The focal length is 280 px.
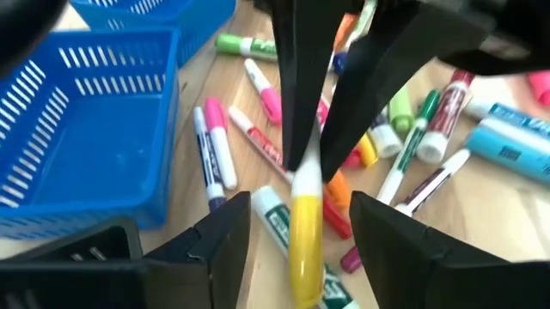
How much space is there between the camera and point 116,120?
0.228 metres

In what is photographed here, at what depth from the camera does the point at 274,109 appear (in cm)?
23.2

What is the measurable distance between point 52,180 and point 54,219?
8.3 cm

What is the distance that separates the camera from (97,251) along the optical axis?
124 mm

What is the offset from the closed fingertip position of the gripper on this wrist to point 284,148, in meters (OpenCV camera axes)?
(-0.007, -0.023, 0.009)

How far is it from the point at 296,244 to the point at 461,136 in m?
0.199

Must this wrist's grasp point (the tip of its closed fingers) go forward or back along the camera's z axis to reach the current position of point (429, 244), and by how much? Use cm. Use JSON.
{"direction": "back", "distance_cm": 4.4}

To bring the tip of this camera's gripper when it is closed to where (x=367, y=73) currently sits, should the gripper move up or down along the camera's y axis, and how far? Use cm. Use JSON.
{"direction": "up", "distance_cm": 5.2}

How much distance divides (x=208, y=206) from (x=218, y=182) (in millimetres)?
17

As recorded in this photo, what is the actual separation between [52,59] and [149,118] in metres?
0.082

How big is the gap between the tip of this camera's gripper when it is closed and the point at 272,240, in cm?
7.3

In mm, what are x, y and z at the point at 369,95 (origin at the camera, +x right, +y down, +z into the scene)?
(36, -24, 108)

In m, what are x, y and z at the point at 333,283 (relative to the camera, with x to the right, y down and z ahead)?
(0.030, 0.066, 0.144)

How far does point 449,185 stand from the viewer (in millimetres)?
201

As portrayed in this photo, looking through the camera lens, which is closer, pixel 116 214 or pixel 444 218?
pixel 116 214

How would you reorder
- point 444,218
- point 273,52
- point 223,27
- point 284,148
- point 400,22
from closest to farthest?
1. point 400,22
2. point 284,148
3. point 444,218
4. point 273,52
5. point 223,27

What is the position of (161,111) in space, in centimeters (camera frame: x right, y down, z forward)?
(-6.5, -2.6, 15.8)

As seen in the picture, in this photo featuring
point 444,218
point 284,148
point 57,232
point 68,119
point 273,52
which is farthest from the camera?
point 273,52

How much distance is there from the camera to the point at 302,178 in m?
0.112

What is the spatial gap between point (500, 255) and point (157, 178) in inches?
8.15

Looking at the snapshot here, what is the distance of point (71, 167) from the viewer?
200 mm

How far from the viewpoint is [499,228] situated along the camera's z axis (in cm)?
18.2

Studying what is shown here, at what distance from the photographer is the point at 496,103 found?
229mm

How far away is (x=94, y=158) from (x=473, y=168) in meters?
0.285

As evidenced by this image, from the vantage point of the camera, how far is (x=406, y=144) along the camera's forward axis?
0.694 ft

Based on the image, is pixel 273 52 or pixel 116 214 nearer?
pixel 116 214

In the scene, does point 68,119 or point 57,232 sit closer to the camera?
point 57,232
